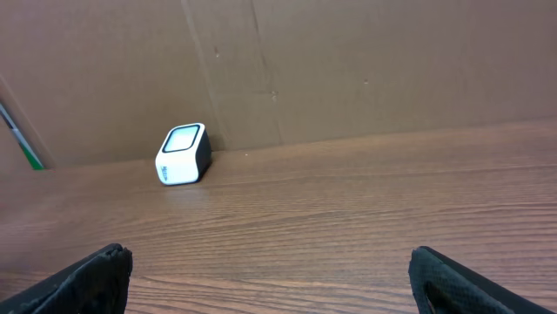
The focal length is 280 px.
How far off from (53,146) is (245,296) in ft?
2.845

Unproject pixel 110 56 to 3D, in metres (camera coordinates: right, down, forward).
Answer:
(-0.391, -0.235, 0.663)

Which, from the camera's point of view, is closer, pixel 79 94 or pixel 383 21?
pixel 383 21

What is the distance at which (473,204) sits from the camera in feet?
1.173

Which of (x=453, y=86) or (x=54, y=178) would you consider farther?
(x=54, y=178)

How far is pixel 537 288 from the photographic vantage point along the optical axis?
0.819 ft

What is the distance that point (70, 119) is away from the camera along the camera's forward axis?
0.788 metres

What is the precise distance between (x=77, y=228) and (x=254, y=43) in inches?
19.06

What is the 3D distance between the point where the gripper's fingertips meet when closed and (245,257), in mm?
282

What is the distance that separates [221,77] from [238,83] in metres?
0.040

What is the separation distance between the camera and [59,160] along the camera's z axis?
2.878 feet

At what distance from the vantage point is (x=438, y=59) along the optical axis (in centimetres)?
51.3

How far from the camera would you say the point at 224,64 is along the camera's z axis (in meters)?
0.607

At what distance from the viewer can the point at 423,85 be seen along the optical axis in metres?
0.539

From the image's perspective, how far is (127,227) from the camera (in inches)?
18.79

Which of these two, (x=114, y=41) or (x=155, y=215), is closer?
(x=155, y=215)

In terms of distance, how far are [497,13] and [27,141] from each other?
122.9 centimetres

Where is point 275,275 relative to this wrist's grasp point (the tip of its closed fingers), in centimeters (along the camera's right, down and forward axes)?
(0.0, 10.2, 22.8)

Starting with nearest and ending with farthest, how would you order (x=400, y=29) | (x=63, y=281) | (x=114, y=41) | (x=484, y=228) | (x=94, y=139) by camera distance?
1. (x=63, y=281)
2. (x=484, y=228)
3. (x=400, y=29)
4. (x=114, y=41)
5. (x=94, y=139)

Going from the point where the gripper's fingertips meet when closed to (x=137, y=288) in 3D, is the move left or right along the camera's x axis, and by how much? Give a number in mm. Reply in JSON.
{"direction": "left", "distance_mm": 172}

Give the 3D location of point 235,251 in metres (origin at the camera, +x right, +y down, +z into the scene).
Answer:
(-0.054, 0.126, 0.372)

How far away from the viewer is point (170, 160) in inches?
22.00

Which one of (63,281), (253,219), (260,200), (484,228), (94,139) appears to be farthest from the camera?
(94,139)

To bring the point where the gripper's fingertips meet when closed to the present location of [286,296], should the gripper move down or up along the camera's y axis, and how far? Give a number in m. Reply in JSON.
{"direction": "down", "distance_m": 0.112}

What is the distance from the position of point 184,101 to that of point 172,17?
181 mm

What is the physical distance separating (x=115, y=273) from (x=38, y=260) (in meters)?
0.504

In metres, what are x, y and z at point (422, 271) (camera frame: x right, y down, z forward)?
(0.046, 0.036, 0.087)
